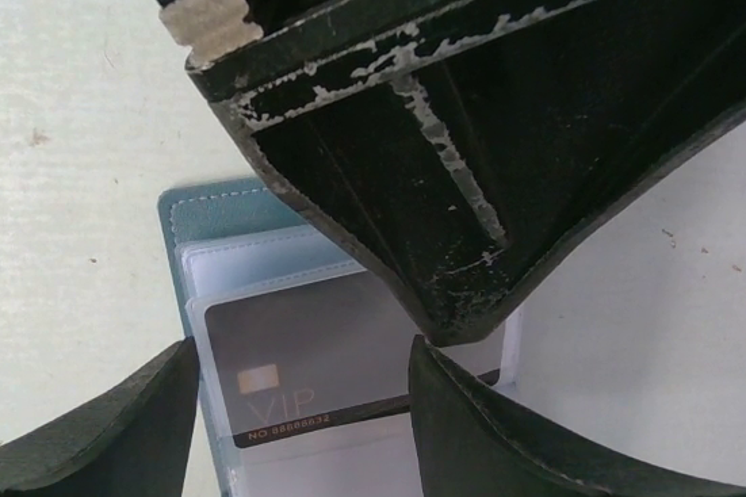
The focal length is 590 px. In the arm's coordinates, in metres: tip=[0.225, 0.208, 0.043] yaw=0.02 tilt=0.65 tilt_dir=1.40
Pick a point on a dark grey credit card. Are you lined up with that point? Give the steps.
Dark grey credit card: at (326, 348)
Going straight down, the gripper lands at: (292, 328)
Offset right in the image ≈ 0.010 m
Offset up in the image ≈ -0.007 m
Image right, in the arm's axes = (cos(yaw), sin(yaw)) = (cos(0.02), sin(0.02)) = (1.000, 0.020)
Image up, in the arm's axes = (-sin(yaw), cos(yaw)) = (-0.020, 1.000)
Move = offset right × image right + offset up × image up = 0.010 × (1.000, 0.020) + (-0.007) × (-0.020, 1.000) = (0.010, -0.007) m
New position = tip + move = (0.225, 0.208) + (0.010, -0.007) = (0.235, 0.201) m
Length of the move = √(0.010² + (-0.007)²) = 0.012 m
Lined up (within 0.02 m)? 0.012 < 0.02, so yes
